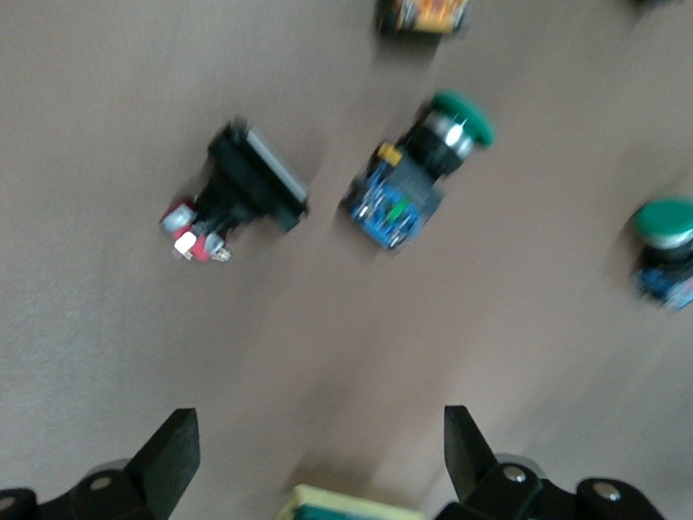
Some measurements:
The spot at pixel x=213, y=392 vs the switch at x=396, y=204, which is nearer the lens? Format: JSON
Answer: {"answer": "switch at x=396, y=204"}
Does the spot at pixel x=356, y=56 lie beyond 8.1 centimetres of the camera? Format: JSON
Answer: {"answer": true}
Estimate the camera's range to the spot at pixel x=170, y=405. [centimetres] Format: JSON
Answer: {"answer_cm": 23.6}
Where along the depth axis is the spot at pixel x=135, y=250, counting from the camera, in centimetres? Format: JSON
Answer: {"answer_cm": 20.2}
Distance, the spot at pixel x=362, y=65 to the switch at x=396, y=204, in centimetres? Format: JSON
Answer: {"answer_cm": 7.0}
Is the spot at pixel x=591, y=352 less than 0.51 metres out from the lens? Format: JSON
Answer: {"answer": true}
